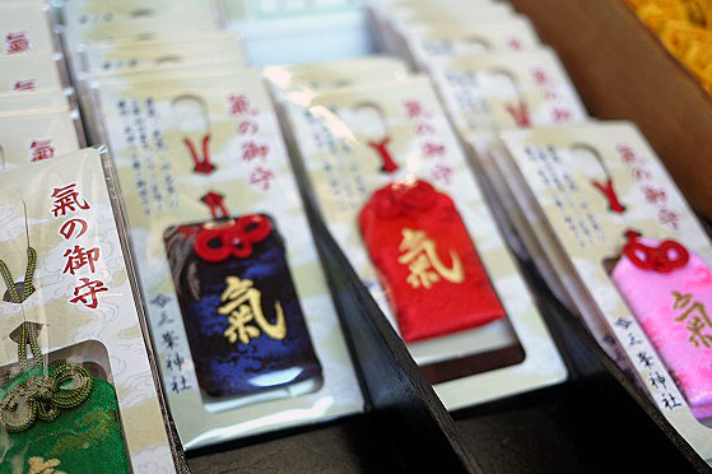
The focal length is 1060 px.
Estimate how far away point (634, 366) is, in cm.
35.5
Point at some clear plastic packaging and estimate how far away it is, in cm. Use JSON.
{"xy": [224, 256], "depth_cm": 36.1}
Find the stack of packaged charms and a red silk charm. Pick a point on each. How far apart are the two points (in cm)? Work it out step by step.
Stack of packaged charms: pixel (415, 224), depth: about 38.3 cm
Red silk charm: pixel (427, 261), depth: about 37.6 cm
Difference in the image plane: about 1.4 cm
Depth difference = 38.3 - 37.6 = 0.7 cm
Straight-line distance = sqrt(difference in the image plane^2 + depth difference^2) = sqrt(1.4^2 + 0.7^2) = 1.6 cm
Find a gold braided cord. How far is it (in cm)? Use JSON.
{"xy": [43, 382], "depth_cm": 30.0}
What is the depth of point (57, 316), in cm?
30.8
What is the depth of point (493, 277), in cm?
38.3
